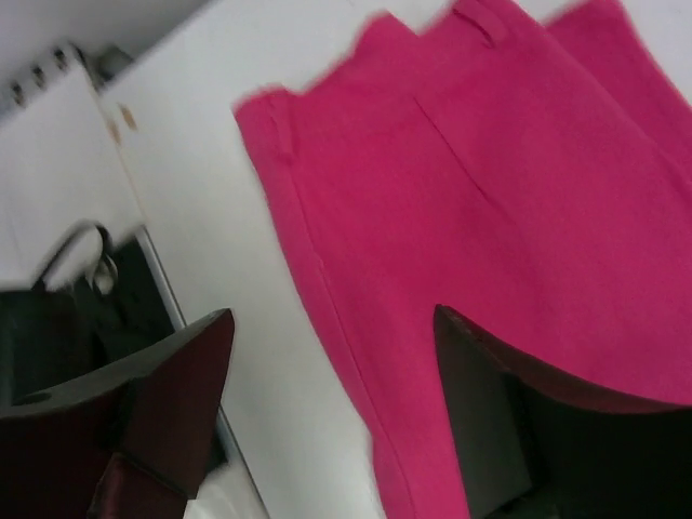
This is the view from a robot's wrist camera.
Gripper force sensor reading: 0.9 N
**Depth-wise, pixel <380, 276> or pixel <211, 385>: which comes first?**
That would be pixel <211, 385>.

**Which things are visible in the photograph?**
Pink trousers, a white surface, a spiral-bound pad, a dark object with a loop, and gripper jaws.

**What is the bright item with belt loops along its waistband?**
It is a pair of pink trousers.

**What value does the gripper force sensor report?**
The gripper force sensor reports 0.9 N.

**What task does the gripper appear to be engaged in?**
Handling or folding a garment.

